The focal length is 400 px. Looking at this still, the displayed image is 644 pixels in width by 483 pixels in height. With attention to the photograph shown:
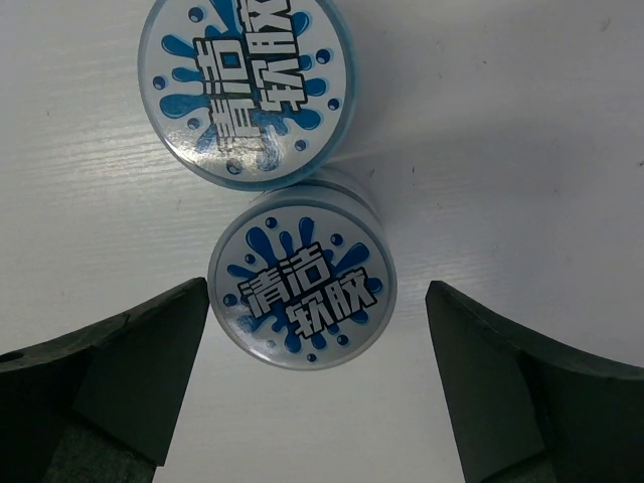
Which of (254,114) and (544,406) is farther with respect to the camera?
(254,114)

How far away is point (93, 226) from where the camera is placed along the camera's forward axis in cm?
19.9

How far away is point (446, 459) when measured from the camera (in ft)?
0.782

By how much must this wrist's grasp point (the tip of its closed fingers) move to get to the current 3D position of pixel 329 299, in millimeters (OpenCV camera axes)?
(5, 1, -17)

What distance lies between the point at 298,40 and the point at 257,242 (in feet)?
0.199

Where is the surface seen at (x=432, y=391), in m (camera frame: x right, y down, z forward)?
(0.058, 0.087, 0.224)

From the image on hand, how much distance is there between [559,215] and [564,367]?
0.146 metres

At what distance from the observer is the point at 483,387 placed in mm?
94

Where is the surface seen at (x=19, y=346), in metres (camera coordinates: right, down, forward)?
(-0.177, 0.061, 0.222)

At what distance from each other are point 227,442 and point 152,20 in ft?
0.742

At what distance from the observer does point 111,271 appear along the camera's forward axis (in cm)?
20.6

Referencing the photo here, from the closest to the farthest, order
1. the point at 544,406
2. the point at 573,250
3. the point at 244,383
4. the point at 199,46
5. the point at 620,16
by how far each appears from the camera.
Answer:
the point at 544,406, the point at 199,46, the point at 620,16, the point at 573,250, the point at 244,383

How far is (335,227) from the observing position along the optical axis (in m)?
0.125

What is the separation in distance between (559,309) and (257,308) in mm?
163

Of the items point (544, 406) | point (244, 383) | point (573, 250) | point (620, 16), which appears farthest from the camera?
point (244, 383)

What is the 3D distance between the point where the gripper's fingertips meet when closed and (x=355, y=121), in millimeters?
81

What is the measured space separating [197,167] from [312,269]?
1.88 inches

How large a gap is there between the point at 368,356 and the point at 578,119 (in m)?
0.156

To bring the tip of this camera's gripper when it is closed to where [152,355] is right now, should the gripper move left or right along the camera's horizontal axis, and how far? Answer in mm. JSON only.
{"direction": "left", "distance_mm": 41}

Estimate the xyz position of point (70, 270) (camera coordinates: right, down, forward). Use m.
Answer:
(-0.137, 0.017, 0.207)

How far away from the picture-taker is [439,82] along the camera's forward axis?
0.175 m

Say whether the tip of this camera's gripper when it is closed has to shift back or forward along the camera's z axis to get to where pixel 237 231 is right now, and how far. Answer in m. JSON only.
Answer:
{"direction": "back", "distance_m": 0.023}

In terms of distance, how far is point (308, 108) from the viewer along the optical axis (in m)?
0.114

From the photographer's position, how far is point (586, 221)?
0.192 metres

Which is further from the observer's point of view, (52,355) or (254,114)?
(254,114)

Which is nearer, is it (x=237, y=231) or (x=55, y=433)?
(x=55, y=433)

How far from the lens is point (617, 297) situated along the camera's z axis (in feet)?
0.667
